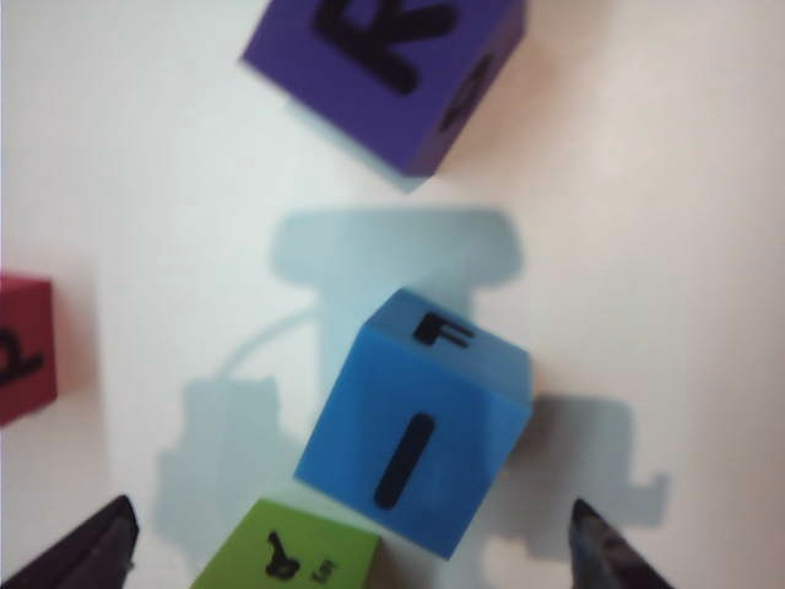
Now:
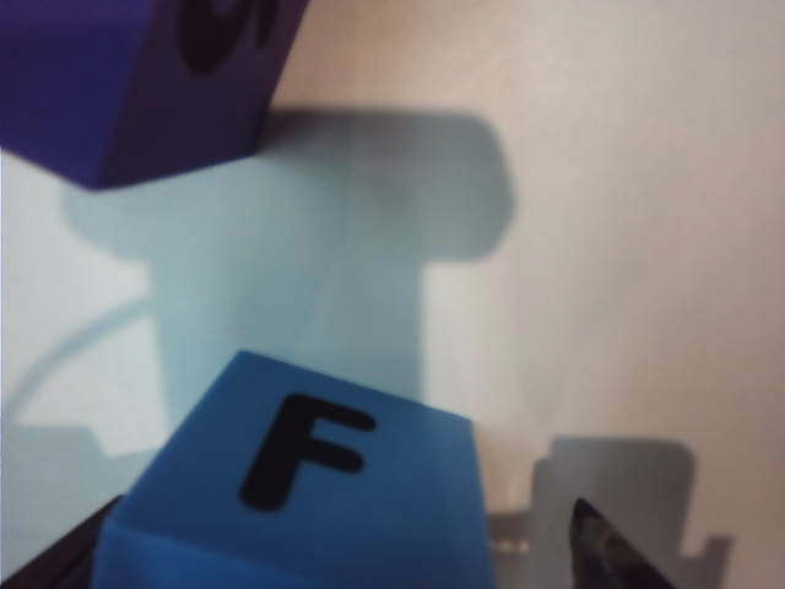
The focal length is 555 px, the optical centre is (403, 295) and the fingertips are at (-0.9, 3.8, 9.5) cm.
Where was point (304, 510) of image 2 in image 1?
[442, 350]
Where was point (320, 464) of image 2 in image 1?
[447, 339]
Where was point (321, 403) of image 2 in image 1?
[445, 320]
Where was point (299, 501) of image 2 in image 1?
[440, 348]
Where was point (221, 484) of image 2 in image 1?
[404, 329]
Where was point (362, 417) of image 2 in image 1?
[467, 331]
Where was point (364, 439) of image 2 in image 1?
[468, 339]
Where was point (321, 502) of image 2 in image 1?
[450, 351]
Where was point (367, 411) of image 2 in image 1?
[469, 331]
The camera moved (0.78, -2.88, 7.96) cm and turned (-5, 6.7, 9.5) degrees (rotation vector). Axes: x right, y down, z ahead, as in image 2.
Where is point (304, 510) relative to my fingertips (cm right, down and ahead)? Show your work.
In image 1: (442, 350)
Lens distortion: small
Without the rotation = (442, 350) rotated by (5, -6.7, -9.5) degrees = (382, 300)
Disparity in y = 300 - 510 = -210 px
Pixels from centre = 300 - 295 = 5 px
Depth = (focal length * move down - pixels from centre * move ahead) / disparity = (555 * (-2.88) - 5 * 7.96) / (-210) = (-1598.4 - 39.8) / (-210) = -1638.2 / (-210) = 7.8 cm
Right of the camera = (x - centre x) * depth / focal length = (304 - 403) * 7.8 / 555 = -1.4 cm
Down from the camera = (y - centre y) * depth / focal length = (510 - 295) * 7.8 / 555 = 3.0 cm
Offset = (right, down, depth) - fingertips = (-1.4, 3.0, 7.8) - (-0.9, 3.8, 9.5) = (-0.5, -0.8, -1.7) cm
Would the fingertips close on that exact spot? maybe
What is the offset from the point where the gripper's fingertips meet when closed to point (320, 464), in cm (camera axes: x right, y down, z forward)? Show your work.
In image 1: (447, 339)
Lens distortion: small
Without the rotation = (447, 339) rotated by (5, -6.7, -9.5) degrees = (385, 288)
Disparity in y = 288 - 464 = -176 px
Pixels from centre = 288 - 295 = -7 px
Depth = (focal length * move down - pixels from centre * move ahead) / disparity = (555 * (-2.88) - (-7) * 7.96) / (-176) = (-1598.4 - (-55.72)) / (-176) = -1542.68 / (-176) = 8.8 cm
Right of the camera = (x - centre x) * depth / focal length = (320 - 403) * 8.8 / 555 = -1.3 cm
Down from the camera = (y - centre y) * depth / focal length = (464 - 295) * 8.8 / 555 = 2.7 cm
Offset = (right, down, depth) - fingertips = (-1.3, 2.7, 8.8) - (-0.9, 3.8, 9.5) = (-0.4, -1.1, -0.7) cm
Would the fingertips close on that exact spot? maybe
